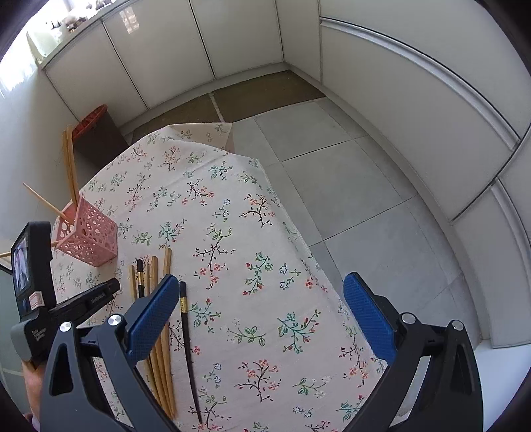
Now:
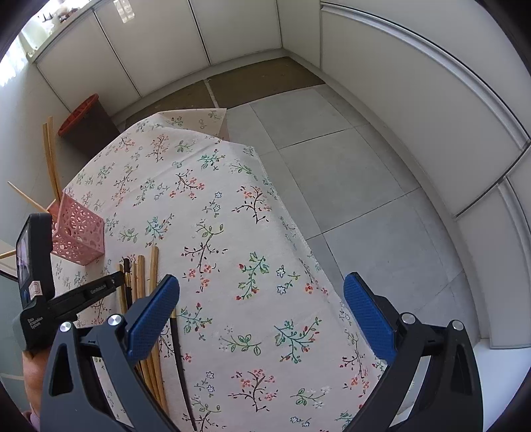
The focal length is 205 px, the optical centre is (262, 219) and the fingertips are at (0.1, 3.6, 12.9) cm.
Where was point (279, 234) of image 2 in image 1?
[282, 236]
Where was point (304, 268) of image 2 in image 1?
[304, 267]
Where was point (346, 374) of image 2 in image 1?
[345, 364]
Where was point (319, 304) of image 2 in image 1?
[319, 299]
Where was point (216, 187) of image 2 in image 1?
[225, 195]
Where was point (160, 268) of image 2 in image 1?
[172, 268]
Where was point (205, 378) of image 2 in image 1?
[213, 369]
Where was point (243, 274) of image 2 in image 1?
[250, 272]
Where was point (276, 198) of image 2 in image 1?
[280, 206]
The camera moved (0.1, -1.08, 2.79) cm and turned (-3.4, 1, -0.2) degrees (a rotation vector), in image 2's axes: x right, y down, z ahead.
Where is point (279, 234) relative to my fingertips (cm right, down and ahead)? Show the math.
Same point in image 1: (282, 236)
Lens distortion: small
Without the rotation = (282, 236) rotated by (3.4, -1, 0.2) degrees = (278, 224)
Disparity in y = 224 - 234 = -10 px
Pixels from centre = 224 - 219 = 5 px
Depth = (focal length * move down - pixels from centre * move ahead) / disparity = (205 * (-1.08) - 5 * 2.79) / (-10) = (-221.4 - 13.95) / (-10) = -235.35 / (-10) = 23.5 cm
Right of the camera = (x - centre x) * depth / focal length = (279 - 262) * 23.5 / 205 = 1.9 cm
Down from the camera = (y - centre y) * depth / focal length = (234 - 219) * 23.5 / 205 = 1.7 cm
Offset = (right, down, depth) - fingertips = (1.9, 1.7, 23.5) - (0.1, 3.6, 12.9) = (1.8, -1.9, 10.6) cm
Would the fingertips close on that exact spot? no
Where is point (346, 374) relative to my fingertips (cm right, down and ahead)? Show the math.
Same point in image 1: (345, 364)
Lens distortion: too large to triangulate
Estimated depth ≈ 15.3 cm
Right of the camera ≈ 8.8 cm
Down from the camera ≈ 16.0 cm
Offset = (right, down, depth) - fingertips = (8.8, 16.0, 15.3) - (0.1, 3.6, 12.9) = (8.7, 12.4, 2.4) cm
Would the fingertips close on that exact spot? no
